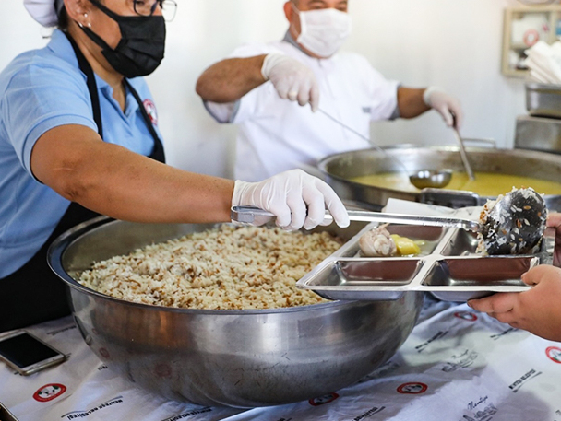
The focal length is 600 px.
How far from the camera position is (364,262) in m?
1.01

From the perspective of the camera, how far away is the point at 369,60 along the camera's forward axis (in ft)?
10.8

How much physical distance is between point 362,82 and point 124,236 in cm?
163

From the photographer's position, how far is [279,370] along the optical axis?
90 cm

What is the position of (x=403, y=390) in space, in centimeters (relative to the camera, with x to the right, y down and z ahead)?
(22, 32, 107)

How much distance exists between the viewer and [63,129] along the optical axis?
1120 mm

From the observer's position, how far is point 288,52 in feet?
8.15

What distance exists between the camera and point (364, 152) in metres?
2.18

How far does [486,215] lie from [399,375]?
1.12 ft

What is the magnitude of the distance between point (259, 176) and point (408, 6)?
163cm

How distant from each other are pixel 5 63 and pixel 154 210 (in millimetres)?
1426

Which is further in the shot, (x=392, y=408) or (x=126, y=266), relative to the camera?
(x=126, y=266)

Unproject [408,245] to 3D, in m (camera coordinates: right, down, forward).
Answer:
(0.24, 0.07, 1.12)

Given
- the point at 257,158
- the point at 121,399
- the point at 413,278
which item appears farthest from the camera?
the point at 257,158

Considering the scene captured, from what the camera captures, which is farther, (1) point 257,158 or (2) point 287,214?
(1) point 257,158

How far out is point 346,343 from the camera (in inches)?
36.5

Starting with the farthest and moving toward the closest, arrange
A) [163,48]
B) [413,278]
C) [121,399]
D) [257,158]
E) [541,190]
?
[257,158], [541,190], [163,48], [121,399], [413,278]

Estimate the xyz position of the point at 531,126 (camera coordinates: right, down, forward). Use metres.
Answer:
(1.02, -0.34, 2.43)

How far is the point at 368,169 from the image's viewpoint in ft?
7.21

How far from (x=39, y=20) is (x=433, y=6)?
102 inches

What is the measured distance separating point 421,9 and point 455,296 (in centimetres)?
300

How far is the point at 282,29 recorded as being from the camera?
2.90 m

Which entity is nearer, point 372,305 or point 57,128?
point 372,305
